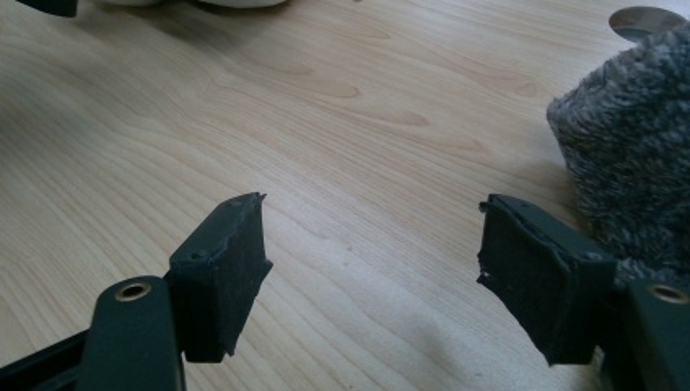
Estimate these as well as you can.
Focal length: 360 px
Operator: Can you tell me which is farther away, the surface at <591, 178> or the grey fuzzy sock located at <632, 139>?
Robot: surface at <591, 178>
Operator: Find the depth of the surface at <262, 334>. Give it in centimetres.
Robot: 15.3
Operator: In three-dimensional space, how far apart are the small dark round disc located at <645, 20> and the grey fuzzy sock located at <632, 139>, in centimetres?
Robot: 20.4
Operator: I'm trying to tell which is farther from the camera, the small dark round disc located at <645, 20> or the surface at <78, 329>.
Robot: small dark round disc located at <645, 20>
